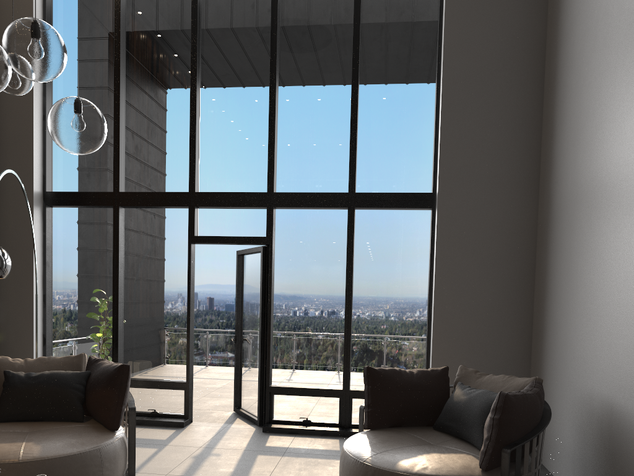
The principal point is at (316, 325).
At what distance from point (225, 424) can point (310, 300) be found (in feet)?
5.45

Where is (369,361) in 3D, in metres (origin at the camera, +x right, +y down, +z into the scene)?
(0.56, 0.38, 5.77)

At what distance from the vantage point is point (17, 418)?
413 cm

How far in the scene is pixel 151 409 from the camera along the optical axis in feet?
19.8

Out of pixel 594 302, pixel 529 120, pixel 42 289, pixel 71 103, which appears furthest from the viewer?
pixel 42 289

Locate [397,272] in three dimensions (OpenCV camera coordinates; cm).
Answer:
(84, -56, 568)

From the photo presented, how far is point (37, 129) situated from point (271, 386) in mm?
3768

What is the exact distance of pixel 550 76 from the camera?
4984mm

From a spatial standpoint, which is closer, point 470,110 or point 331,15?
point 470,110

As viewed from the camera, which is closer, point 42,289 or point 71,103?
point 71,103

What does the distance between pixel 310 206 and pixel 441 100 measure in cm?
164

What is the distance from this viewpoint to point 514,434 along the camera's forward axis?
10.9 ft

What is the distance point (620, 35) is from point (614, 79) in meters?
0.26

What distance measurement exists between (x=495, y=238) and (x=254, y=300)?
266 cm

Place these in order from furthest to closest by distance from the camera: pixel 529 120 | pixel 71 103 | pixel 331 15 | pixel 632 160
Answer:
1. pixel 331 15
2. pixel 529 120
3. pixel 632 160
4. pixel 71 103

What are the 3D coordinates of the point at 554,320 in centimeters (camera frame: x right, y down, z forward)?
(203, -5, 462)

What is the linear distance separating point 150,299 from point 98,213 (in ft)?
3.68

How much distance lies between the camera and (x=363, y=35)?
18.4ft

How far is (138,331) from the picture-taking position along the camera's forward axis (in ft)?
19.9

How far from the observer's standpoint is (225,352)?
35.1ft

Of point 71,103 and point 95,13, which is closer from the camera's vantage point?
point 71,103

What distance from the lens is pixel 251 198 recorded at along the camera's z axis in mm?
5728

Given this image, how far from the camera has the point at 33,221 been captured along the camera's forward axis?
586cm
